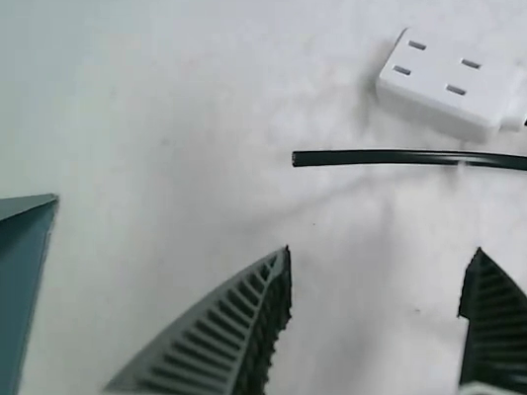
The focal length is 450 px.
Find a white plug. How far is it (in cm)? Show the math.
Position in the image: (439, 82)
Opposite edges: (387, 63), (526, 118)
Apparent span = sqrt((526 - 387)^2 + (118 - 63)^2) = 149 px
Actual span: about 5.3 cm
Depth = focal length * actual span / apparent span = 450 * 5.3 / 149 = 16.0 cm
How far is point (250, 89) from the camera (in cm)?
20.1
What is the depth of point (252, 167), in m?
0.188
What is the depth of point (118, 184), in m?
0.201
